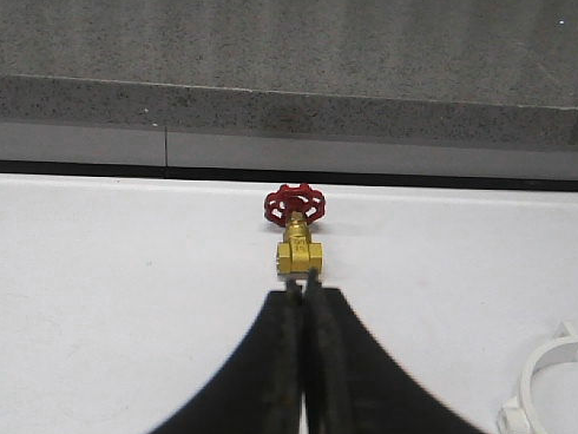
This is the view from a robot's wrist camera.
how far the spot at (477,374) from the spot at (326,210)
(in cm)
19.8 cm
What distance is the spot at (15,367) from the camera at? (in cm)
37.2 cm
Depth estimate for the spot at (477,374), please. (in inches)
15.6 in
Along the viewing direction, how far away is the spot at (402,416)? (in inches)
2.9 in
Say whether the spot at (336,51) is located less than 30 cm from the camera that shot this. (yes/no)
No
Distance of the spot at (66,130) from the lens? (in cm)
51.9 cm
